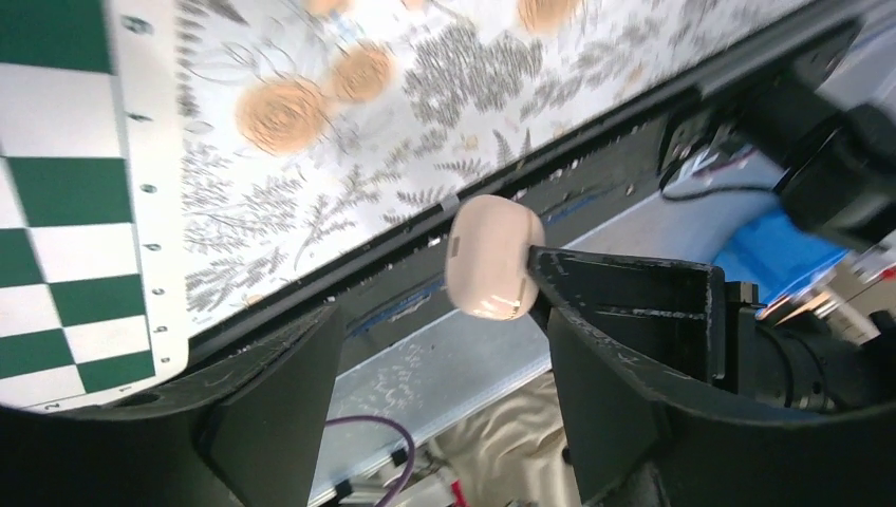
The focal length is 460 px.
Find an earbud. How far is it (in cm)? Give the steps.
Pixel: (496, 227)
Edges: (487, 318), (501, 198)
Size in pixels = sqrt((501 - 487)^2 + (318 - 198)^2) = 121 px
Real size ≈ 5.3 cm
Distance from the camera = focal length * real size / size in pixels = 460 * 5.3 / 121 = 20.1 cm
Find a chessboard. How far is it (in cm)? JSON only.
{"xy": [94, 337], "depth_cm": 25.4}
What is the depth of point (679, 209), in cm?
54.1
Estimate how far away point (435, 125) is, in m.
0.26
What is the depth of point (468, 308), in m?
0.20
